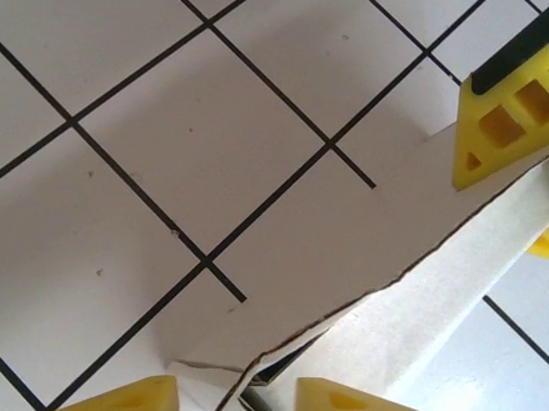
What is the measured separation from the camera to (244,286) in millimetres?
247

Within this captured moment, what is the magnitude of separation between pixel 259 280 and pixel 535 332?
0.160m

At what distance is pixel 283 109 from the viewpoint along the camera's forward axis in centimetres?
28.5

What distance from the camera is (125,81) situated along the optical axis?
26.3cm

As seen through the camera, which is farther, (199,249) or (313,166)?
(313,166)

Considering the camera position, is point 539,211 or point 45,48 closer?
point 539,211

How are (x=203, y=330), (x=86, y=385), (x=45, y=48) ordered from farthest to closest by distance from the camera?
(x=45, y=48) → (x=203, y=330) → (x=86, y=385)

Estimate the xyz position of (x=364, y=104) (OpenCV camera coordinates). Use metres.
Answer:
(0.053, -0.060, 0.302)

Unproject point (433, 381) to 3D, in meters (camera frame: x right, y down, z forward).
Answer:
(0.081, 0.091, 0.259)

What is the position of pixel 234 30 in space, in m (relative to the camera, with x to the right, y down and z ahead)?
(-0.024, -0.103, 0.293)

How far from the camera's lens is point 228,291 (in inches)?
9.58

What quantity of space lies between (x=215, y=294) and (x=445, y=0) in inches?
10.03

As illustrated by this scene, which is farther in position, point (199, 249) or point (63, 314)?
point (199, 249)

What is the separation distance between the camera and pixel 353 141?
292mm

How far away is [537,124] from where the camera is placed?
0.127 meters

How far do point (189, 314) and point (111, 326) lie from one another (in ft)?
0.121

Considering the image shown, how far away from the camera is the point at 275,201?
0.266 metres

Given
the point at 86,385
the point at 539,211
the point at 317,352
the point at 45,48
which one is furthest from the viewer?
the point at 45,48

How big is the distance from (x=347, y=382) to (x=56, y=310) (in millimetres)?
161

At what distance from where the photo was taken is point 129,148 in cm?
25.2

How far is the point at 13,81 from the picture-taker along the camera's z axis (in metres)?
0.245

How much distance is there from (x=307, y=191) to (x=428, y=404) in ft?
0.412

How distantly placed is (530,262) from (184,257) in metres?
0.201
